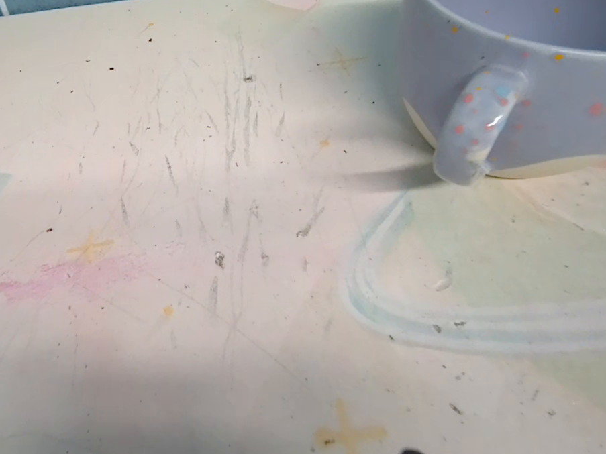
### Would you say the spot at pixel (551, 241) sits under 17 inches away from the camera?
yes

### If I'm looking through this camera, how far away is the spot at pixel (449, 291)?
Around 217 millimetres.

